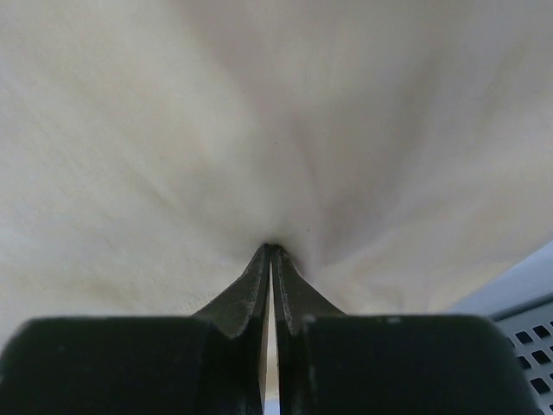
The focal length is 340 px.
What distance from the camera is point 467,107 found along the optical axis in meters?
0.119

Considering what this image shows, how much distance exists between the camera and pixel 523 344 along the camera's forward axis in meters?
0.201

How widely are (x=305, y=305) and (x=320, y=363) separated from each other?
54mm

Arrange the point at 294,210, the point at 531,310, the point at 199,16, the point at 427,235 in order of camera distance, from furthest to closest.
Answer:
the point at 531,310
the point at 427,235
the point at 294,210
the point at 199,16

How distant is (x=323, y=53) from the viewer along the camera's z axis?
0.328 ft

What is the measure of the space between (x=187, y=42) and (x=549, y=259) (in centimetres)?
21.8

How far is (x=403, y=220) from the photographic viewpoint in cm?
14.9

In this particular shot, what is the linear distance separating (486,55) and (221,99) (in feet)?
0.280

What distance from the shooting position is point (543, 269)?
7.71 inches

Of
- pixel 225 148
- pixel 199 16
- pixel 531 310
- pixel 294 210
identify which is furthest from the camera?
pixel 531 310

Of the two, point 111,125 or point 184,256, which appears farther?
point 184,256

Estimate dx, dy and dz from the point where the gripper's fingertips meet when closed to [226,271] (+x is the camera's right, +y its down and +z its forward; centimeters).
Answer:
(-2.0, 0.8, 0.6)

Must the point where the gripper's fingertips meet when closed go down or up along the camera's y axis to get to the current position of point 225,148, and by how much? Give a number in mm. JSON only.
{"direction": "up", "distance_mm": 41}

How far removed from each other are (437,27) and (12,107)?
4.91 inches

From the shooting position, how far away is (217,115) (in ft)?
0.350

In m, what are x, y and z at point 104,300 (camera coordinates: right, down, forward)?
(-0.079, 0.043, 0.155)

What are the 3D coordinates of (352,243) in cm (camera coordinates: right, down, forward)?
(3.5, 1.6, 15.2)

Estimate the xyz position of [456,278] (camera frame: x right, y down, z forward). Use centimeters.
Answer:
(9.9, 3.8, 18.2)

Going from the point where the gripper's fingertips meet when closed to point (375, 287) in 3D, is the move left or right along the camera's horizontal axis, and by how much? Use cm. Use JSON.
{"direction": "right", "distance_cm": 5.4}

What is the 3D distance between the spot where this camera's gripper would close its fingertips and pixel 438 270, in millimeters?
91

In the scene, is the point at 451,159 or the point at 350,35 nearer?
the point at 350,35

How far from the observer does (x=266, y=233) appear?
0.464ft

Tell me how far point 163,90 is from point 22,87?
0.037 meters

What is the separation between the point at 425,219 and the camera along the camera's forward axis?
15.1cm

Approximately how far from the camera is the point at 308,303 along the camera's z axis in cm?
8.6

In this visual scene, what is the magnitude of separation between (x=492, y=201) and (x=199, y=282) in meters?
0.138
